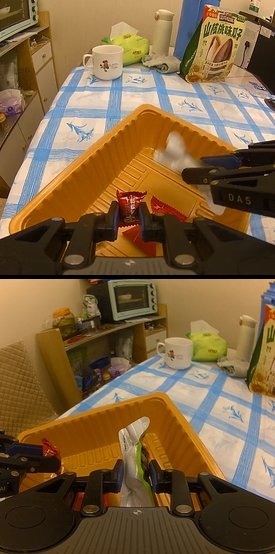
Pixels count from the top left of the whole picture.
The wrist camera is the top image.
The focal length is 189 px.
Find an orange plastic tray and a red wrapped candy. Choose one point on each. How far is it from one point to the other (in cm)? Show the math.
Orange plastic tray: at (94, 174), depth ≈ 23.7 cm
Red wrapped candy: at (130, 203), depth ≈ 14.2 cm
Gap across the image ≈ 4.8 cm
Depth gap = 23.7 - 14.2 = 9.5 cm
Total distance = sqrt(gap across the image^2 + depth gap^2) = sqrt(4.8^2 + 9.5^2) = 10.6 cm
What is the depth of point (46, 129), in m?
0.340
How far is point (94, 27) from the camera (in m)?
0.966
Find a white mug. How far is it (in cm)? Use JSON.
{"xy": [106, 61], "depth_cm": 42.2}
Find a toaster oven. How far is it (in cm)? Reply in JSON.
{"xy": [8, 20], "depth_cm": 60.8}
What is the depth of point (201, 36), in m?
0.375
